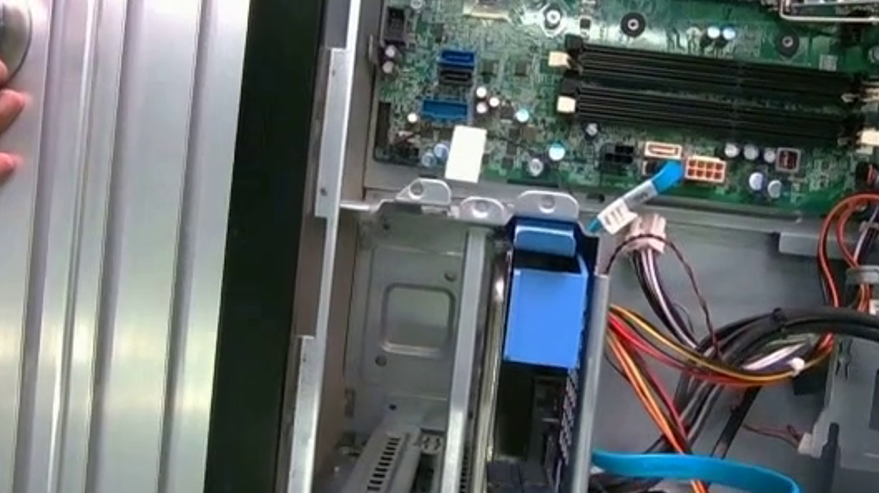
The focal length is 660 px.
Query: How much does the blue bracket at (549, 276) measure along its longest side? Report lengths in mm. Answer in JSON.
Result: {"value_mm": 40}
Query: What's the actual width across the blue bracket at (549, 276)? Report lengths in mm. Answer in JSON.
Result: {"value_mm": 22}
